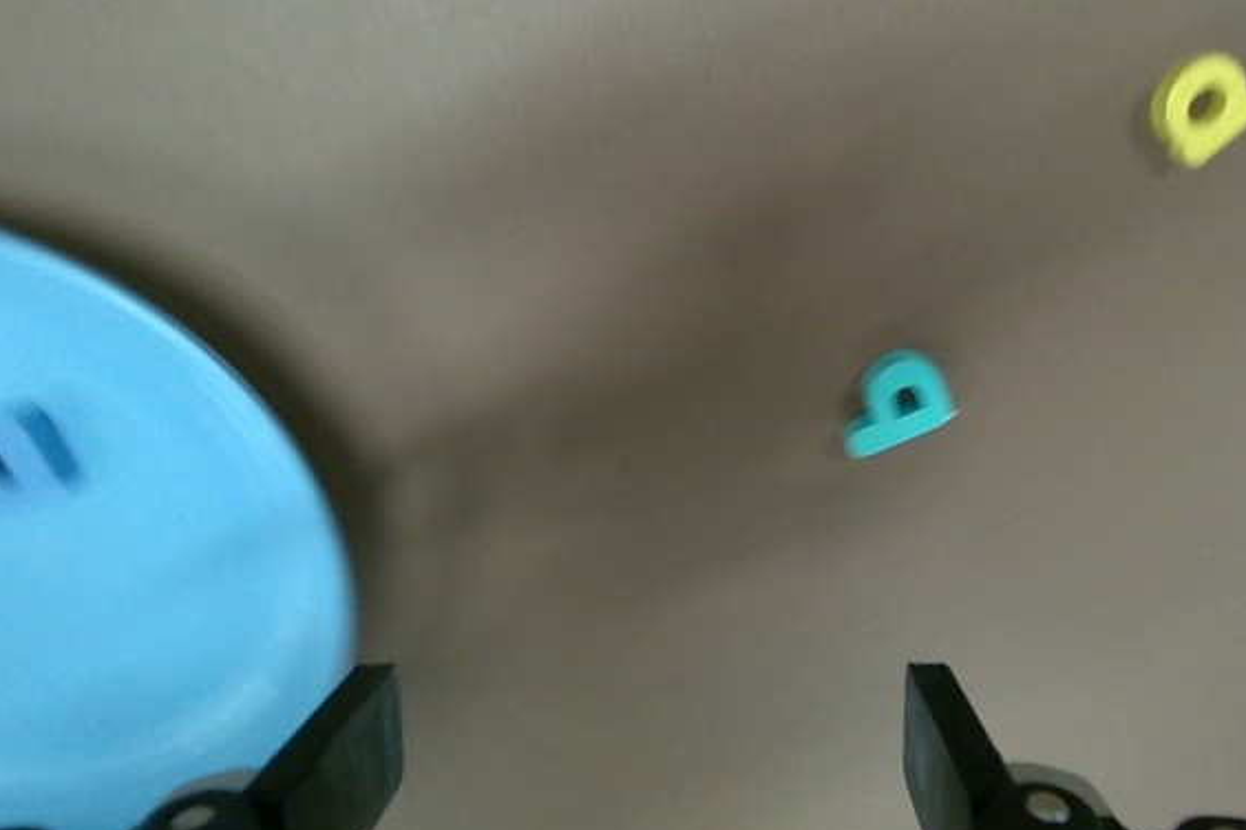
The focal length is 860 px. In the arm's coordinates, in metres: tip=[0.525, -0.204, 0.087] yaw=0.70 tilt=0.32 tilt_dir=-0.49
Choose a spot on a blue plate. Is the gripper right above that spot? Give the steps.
Blue plate: pixel (175, 590)
Where the gripper would land: (632, 450)
Gap right in the image ≈ -0.130 m
Gap up in the image ≈ -0.027 m
Image right, in the arm's axes = (cos(yaw), sin(yaw)) = (cos(0.70), sin(0.70)) = (0.765, 0.644)
Image up, in the arm's axes = (-sin(yaw), cos(yaw)) = (-0.644, 0.765)
Move = gap right × image right + gap up × image up = -0.130 × (0.765, 0.644) + (-0.027) × (-0.644, 0.765) = (-0.082, -0.104) m
Goal = tip + move = (0.525, -0.204) + (-0.082, -0.104) = (0.443, -0.308) m
Length of the move = √((-0.082)² + (-0.104)²) = 0.132 m
Lined up (within 0.02 m)? 0.132 ≥ 0.02, so no
